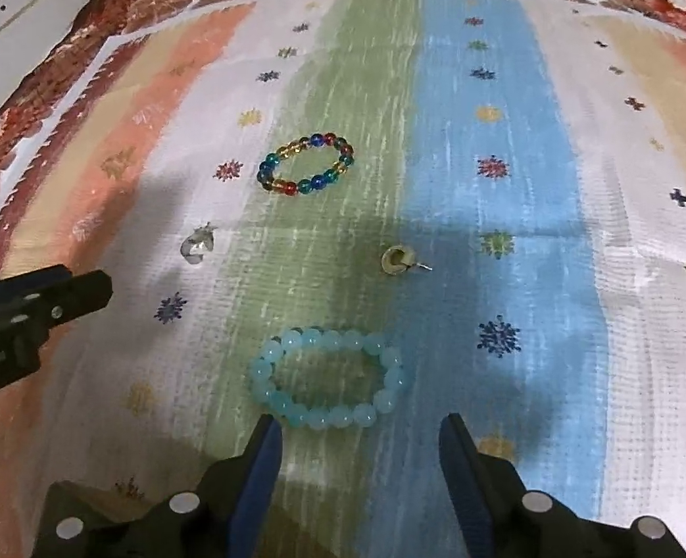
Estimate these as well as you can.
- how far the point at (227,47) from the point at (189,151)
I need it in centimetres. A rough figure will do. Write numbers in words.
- Nineteen centimetres.
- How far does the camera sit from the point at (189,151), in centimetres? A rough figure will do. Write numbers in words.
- Thirty-one centimetres.
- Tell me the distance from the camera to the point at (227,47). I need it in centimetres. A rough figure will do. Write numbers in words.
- Forty-one centimetres.
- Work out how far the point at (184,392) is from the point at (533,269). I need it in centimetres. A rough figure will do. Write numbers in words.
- Twenty-one centimetres.
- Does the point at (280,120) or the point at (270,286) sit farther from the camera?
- The point at (280,120).
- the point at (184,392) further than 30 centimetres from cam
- No.
